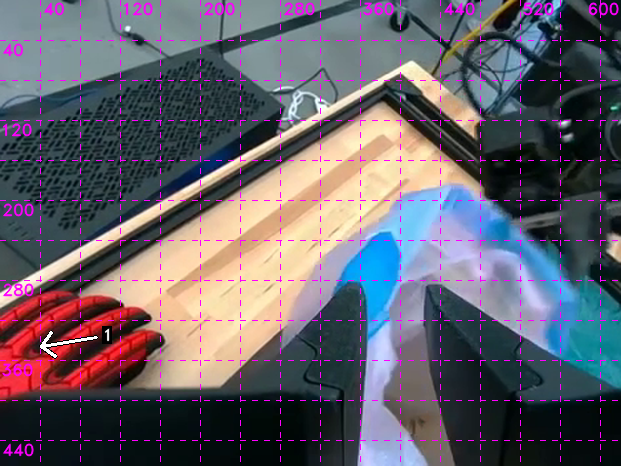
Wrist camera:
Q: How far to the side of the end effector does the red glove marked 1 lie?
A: left: 276 mm
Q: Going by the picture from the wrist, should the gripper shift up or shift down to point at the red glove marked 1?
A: down
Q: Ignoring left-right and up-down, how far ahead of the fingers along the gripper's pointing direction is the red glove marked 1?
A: approx. 201 mm
